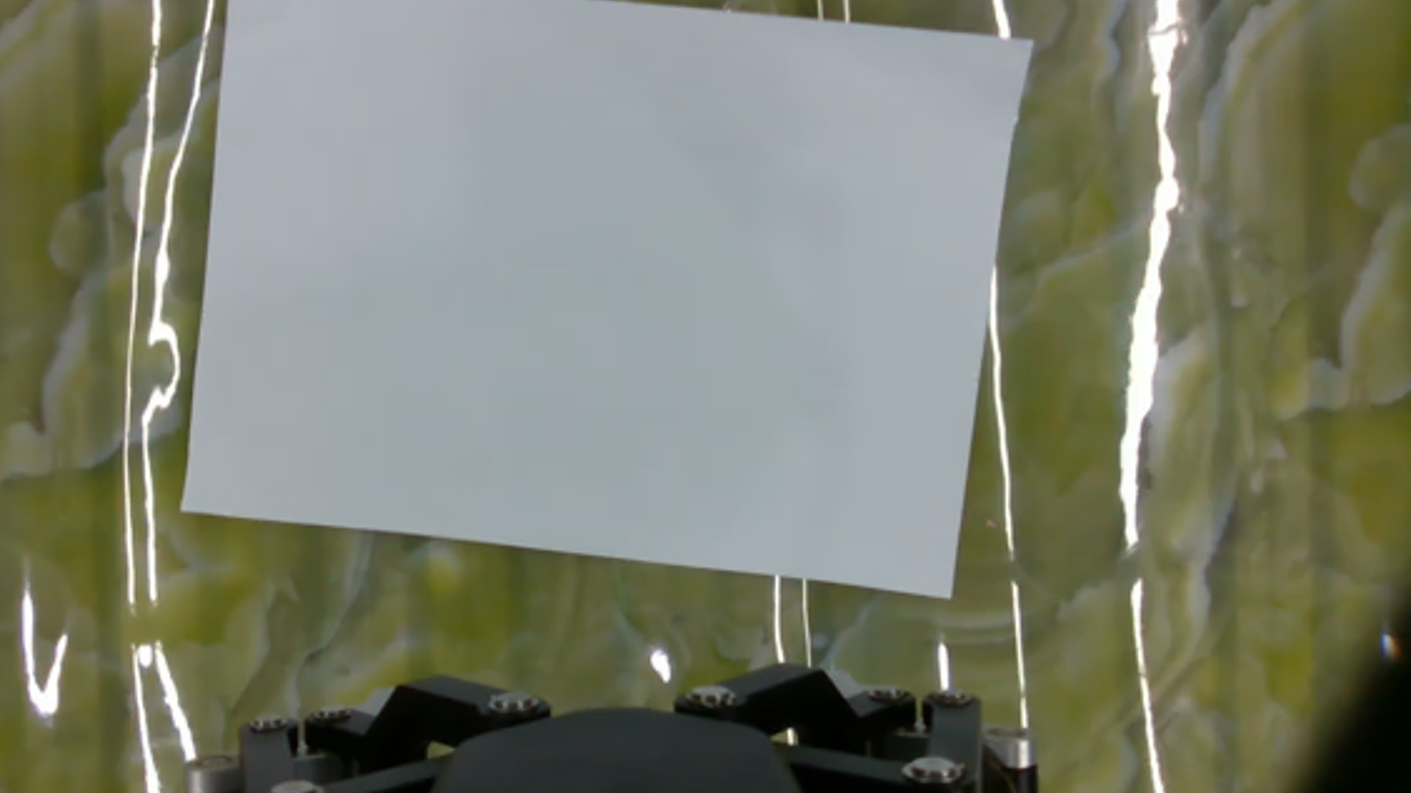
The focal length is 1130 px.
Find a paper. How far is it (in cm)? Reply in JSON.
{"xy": [606, 223], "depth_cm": 43.8}
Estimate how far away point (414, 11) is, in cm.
43.5
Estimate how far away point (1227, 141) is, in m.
0.45
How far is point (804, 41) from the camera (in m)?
0.43
